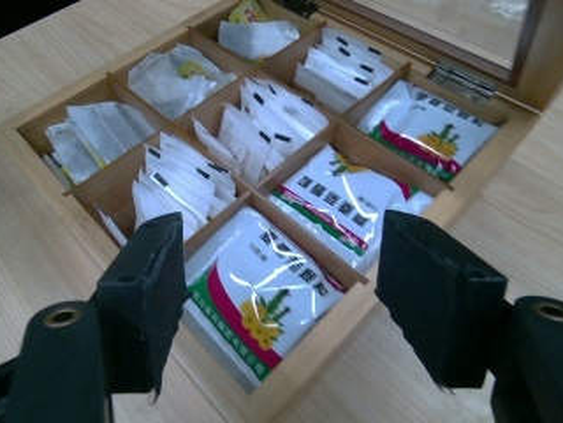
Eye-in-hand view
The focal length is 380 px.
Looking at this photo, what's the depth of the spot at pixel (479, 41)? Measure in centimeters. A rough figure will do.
21 centimeters
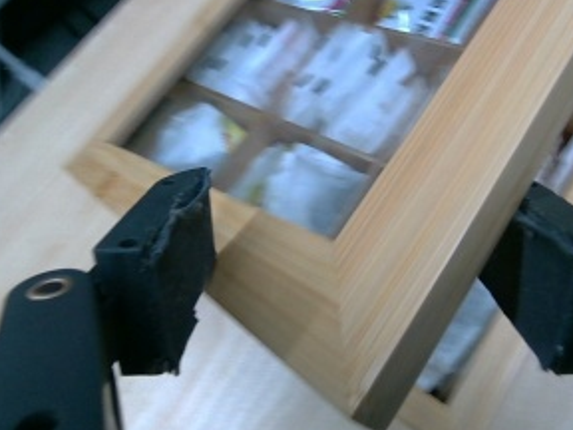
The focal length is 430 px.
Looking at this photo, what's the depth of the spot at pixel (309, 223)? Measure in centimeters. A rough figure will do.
20 centimeters
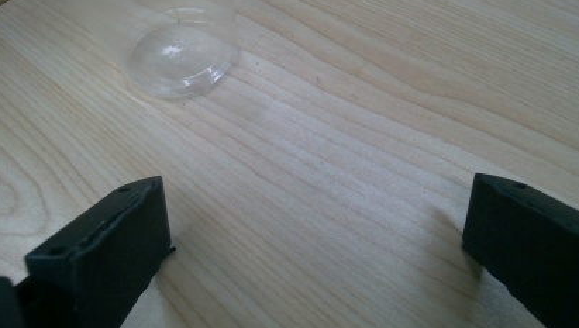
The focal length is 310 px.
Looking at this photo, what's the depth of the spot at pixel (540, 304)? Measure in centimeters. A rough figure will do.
6 centimeters
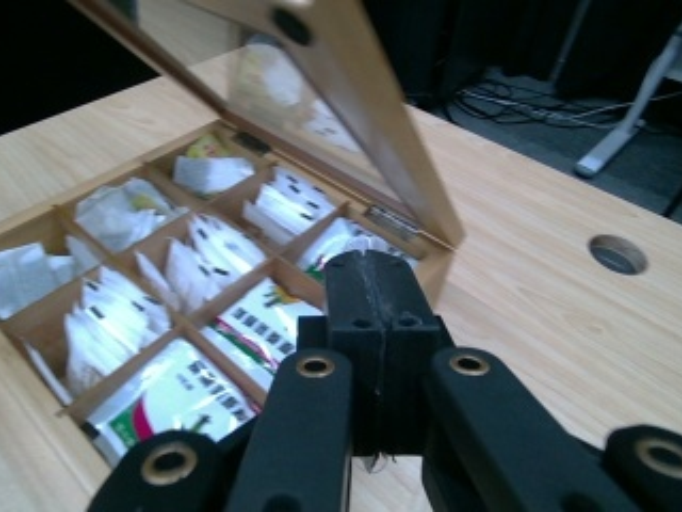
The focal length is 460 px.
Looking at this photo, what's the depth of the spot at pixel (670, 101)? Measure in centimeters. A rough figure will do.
186 centimeters
